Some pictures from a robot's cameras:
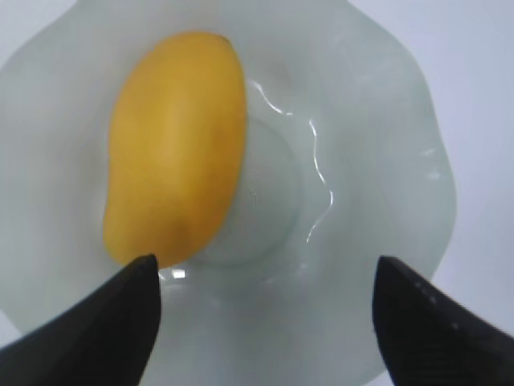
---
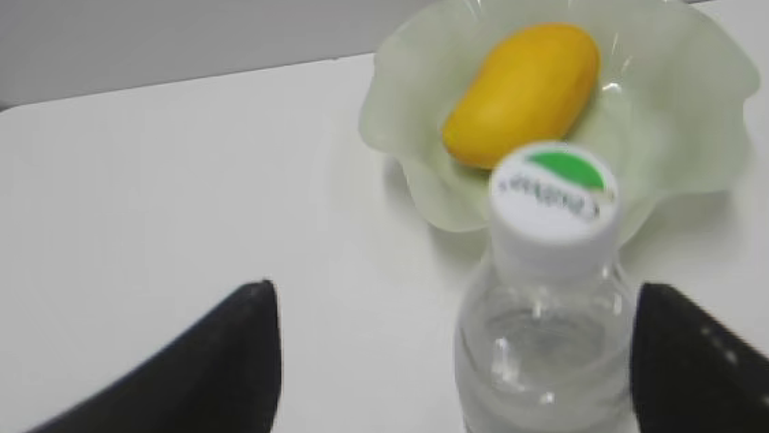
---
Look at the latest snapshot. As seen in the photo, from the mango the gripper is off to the left.
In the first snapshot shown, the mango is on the left.
